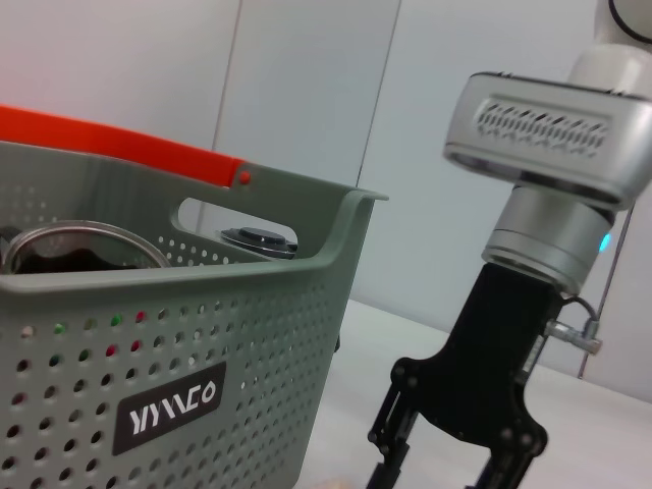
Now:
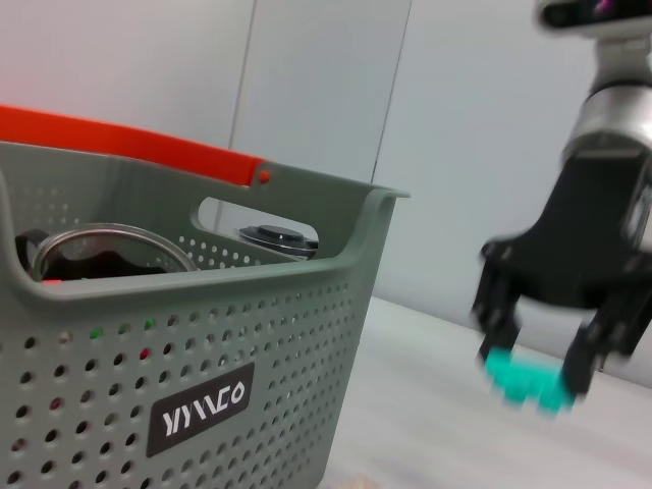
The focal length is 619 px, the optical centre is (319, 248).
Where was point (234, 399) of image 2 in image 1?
[205, 399]
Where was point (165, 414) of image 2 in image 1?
[132, 412]
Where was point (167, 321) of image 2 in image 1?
[135, 318]
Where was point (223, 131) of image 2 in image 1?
[207, 133]
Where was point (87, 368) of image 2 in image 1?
[50, 363]
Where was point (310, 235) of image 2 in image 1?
[291, 238]
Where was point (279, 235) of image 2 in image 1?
[261, 238]
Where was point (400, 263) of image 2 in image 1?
[384, 268]
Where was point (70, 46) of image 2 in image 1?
[51, 43]
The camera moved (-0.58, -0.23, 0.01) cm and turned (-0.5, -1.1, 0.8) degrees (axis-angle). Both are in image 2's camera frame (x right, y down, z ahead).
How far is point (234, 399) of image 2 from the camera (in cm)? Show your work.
In image 1: (205, 399)
Lens distortion: small
Without the rotation = (205, 399) rotated by (0.5, 1.1, -0.8) degrees = (220, 394)
Disparity in x = 220 - 234 = -14 px
Pixels from centre = 220 - 319 = -99 px
Depth = (focal length · move right - pixels from centre · move ahead) / disparity = (619 · (-0.58) - (-99) · 0.01) / (-14) = (-359.02 - (-0.99)) / (-14) = -358.03 / (-14) = 25.6 cm
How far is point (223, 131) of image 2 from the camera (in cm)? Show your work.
In image 1: (207, 133)
Lens distortion: small
Without the rotation = (207, 133) rotated by (0.5, 1.1, -0.8) degrees = (217, 129)
Disparity in x = 217 - 223 = -6 px, too small to triangulate
Estimated depth ≈ 63.7 cm
